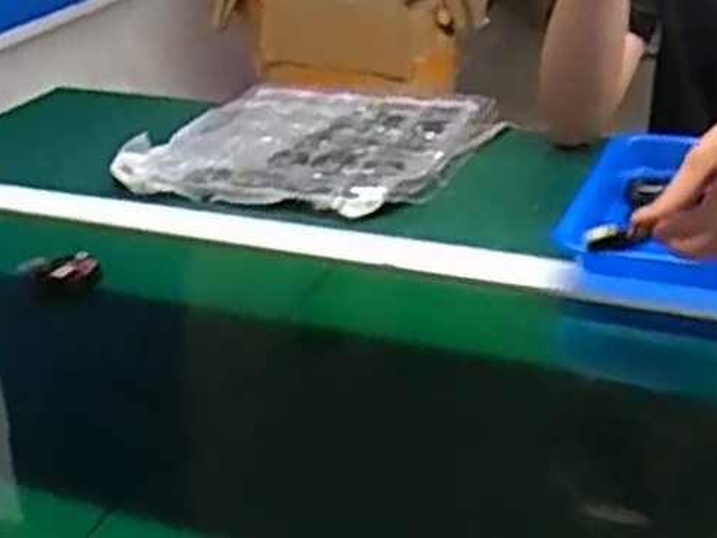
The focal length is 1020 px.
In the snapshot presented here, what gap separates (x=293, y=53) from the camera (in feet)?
6.613

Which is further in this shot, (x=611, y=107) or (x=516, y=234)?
(x=611, y=107)

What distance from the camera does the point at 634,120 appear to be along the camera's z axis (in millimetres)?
1037

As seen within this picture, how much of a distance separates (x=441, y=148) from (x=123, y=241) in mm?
287

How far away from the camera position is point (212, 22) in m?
1.982

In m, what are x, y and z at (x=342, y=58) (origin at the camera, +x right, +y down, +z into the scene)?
(-0.032, -0.414, 2.003)

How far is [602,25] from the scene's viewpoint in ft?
2.697

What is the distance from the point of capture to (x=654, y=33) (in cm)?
95.4

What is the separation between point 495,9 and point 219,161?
58.71 inches

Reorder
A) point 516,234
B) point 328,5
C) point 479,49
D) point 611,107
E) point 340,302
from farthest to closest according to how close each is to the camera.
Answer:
point 479,49, point 328,5, point 611,107, point 516,234, point 340,302

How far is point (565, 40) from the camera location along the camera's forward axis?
2.771ft

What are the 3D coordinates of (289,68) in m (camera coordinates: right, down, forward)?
(-0.134, -0.385, 1.956)

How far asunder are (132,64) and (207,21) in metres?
0.170

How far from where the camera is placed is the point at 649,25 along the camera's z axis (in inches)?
37.07

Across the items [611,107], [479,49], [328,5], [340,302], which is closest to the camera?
[340,302]

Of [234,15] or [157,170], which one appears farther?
[234,15]

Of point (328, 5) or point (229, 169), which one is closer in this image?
point (229, 169)

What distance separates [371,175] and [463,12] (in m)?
1.224

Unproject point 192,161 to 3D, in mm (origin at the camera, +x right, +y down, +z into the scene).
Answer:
(-145, -94, 891)

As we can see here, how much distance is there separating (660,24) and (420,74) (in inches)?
42.87

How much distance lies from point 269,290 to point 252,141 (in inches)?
10.21

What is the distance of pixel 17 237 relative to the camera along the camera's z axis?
87.0 cm

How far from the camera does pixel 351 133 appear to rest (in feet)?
3.109
